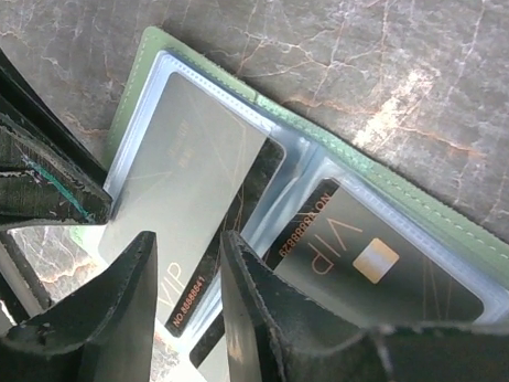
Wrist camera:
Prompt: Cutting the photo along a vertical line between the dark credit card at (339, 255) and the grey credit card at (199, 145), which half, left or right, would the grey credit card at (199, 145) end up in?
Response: Left

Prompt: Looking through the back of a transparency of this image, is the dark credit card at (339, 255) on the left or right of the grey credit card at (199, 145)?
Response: Left

